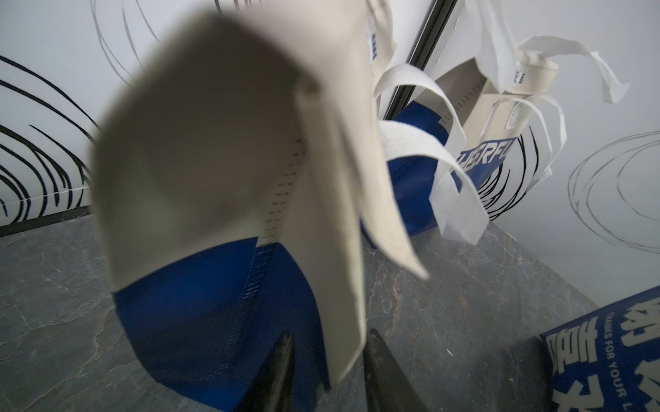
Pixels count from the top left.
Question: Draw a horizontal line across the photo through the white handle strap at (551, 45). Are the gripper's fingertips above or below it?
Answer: below

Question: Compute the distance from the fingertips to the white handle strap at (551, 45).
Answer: 33.0cm

